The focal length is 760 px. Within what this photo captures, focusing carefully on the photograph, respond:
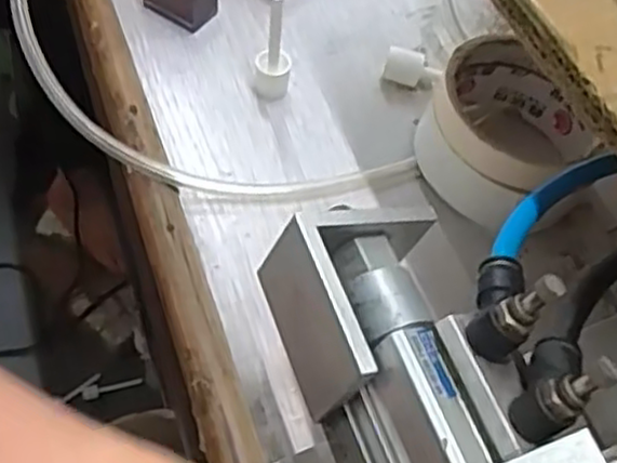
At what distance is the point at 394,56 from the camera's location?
416mm

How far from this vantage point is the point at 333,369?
0.24 meters

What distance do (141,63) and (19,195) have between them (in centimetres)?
78.0

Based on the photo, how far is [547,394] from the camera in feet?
0.70

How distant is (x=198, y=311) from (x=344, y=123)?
13.9cm

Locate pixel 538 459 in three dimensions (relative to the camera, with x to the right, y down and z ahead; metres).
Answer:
(0.060, 0.060, 0.206)

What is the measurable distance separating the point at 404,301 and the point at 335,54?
0.712 feet

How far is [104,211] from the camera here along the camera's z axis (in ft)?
3.25

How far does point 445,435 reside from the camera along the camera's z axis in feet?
0.71

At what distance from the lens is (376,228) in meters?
0.28

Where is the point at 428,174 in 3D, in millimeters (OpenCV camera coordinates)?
(60, -30, 390)

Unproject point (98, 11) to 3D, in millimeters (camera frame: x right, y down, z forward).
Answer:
(-118, -124, 418)

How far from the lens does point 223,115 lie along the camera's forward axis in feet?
1.30

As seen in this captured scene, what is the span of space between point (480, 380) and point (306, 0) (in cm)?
30.0

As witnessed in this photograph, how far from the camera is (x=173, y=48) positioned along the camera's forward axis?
1.400ft

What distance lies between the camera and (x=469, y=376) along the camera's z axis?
0.756 feet

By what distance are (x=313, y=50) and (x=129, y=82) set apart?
0.11 m
